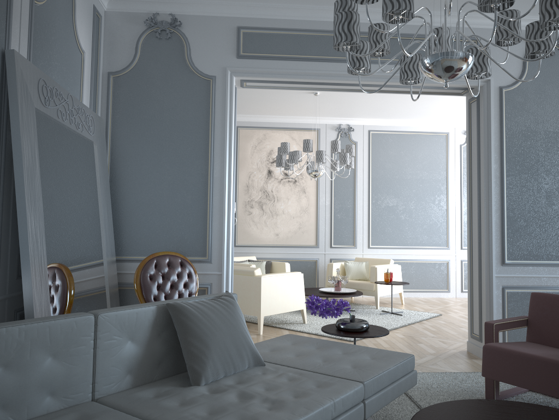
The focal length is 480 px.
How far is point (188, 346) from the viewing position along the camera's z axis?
1960mm

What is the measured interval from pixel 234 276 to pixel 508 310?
2.53m

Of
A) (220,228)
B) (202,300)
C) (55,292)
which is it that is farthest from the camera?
(220,228)

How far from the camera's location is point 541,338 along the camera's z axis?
2.95 meters

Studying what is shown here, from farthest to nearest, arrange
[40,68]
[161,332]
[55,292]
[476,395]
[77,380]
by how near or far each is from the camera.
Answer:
[476,395], [40,68], [55,292], [161,332], [77,380]

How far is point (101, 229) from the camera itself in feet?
10.9

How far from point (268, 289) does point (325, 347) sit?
217 centimetres

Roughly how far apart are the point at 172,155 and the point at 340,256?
4.28m

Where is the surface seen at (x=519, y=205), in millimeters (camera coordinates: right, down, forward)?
(1926, 30, 3876)

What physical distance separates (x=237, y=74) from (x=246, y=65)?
0.10 m

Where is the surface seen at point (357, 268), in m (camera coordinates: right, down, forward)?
(1.09, 0.94, 6.81)

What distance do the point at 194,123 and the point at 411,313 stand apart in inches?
147

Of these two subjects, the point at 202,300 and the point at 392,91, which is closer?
the point at 202,300

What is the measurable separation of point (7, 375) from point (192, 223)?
220cm

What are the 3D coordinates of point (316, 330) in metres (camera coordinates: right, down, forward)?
(0.37, 1.28, 4.82)

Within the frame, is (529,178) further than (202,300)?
Yes

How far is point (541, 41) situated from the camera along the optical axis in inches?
83.4

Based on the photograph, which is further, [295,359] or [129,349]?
[295,359]

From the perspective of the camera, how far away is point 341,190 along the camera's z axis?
24.5ft

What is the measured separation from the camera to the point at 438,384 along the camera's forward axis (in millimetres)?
3151

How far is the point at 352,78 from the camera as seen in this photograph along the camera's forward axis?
12.6ft

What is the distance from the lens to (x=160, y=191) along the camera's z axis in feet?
12.1

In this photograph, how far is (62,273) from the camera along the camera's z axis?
255 centimetres
